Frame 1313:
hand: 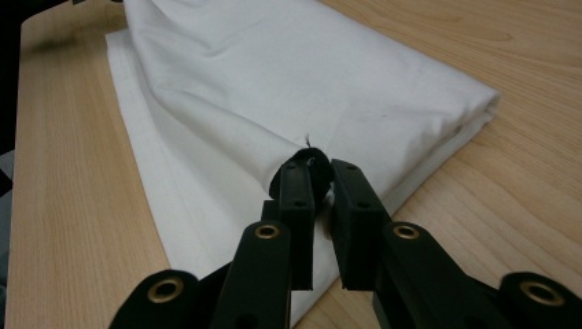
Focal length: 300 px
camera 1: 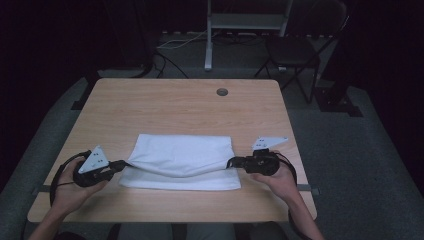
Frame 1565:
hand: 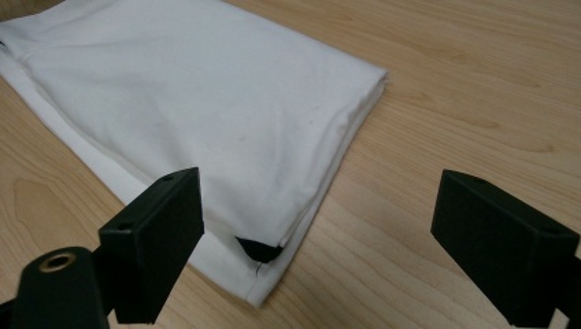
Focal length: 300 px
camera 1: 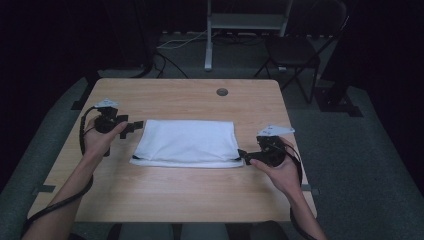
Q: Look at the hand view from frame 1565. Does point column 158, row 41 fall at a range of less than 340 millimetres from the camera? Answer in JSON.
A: {"result": true}
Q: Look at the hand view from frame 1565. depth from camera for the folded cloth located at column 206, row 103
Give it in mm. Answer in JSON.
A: {"result_mm": 217}
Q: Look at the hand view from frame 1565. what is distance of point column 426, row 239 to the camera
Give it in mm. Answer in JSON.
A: {"result_mm": 158}
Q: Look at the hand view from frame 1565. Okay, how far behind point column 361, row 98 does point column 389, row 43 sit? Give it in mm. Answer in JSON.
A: {"result_mm": 50}
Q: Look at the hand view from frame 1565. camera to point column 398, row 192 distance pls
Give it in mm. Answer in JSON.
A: {"result_mm": 175}
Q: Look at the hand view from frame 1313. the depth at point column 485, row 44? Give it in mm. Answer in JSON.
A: {"result_mm": 210}
